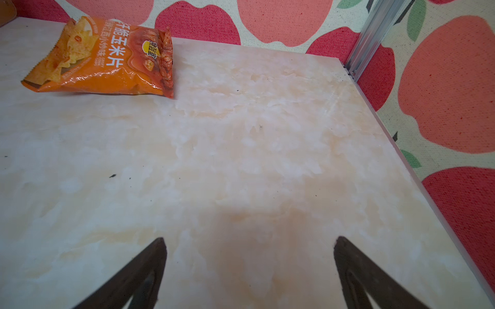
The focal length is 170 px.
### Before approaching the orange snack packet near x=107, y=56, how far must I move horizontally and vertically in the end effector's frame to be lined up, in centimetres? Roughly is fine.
17 left and 9 up

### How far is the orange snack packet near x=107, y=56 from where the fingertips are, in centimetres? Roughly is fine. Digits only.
26

